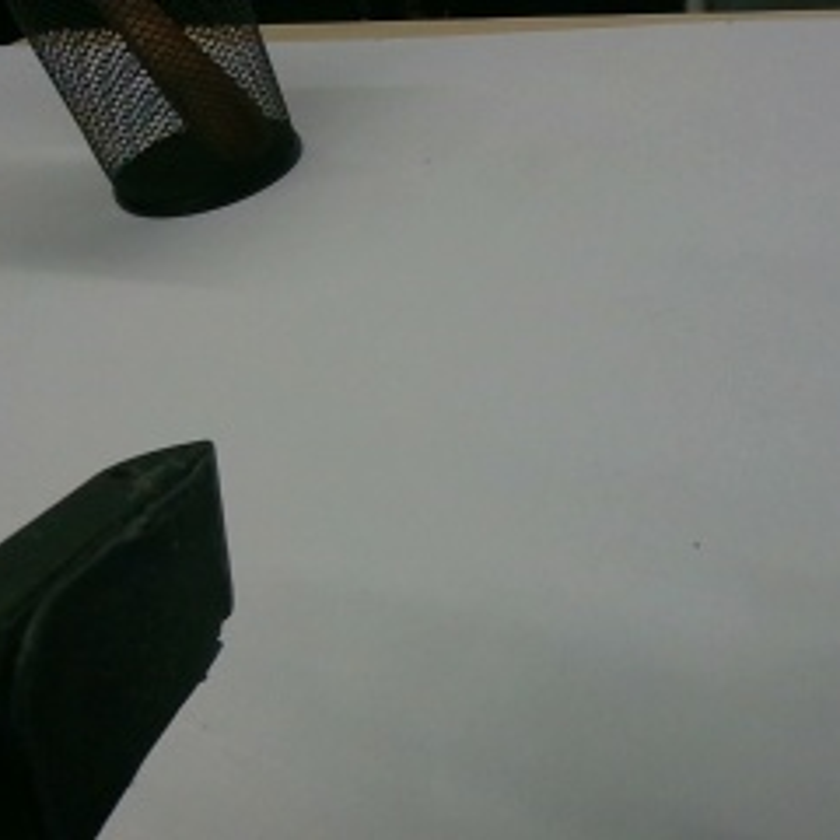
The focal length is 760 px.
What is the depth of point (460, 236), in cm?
26.6
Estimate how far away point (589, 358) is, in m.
0.209
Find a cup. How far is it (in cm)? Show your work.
Pixel: (159, 71)
Opposite edges: (75, 118), (263, 50)
Size in the image = √((263 - 75)² + (118 - 50)²) = 200 px
Physical size ≈ 7.6 cm
Distance = focal length × physical size / size in the image = 760 × 7.6 / 200 = 28.9 cm
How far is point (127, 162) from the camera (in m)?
0.297
